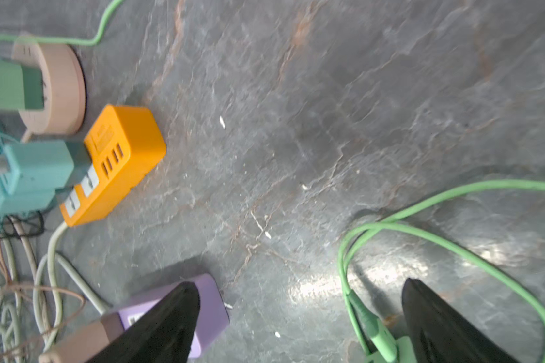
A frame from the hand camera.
**Question:** Which horizontal direction in the camera image points from the purple power strip toward the round beige socket hub: right or left?
a. left
b. right
**Answer:** a

**Question:** If this photo is mirrored horizontally, which side of the round beige socket hub will the purple power strip be on, right or left?
a. right
b. left
**Answer:** b

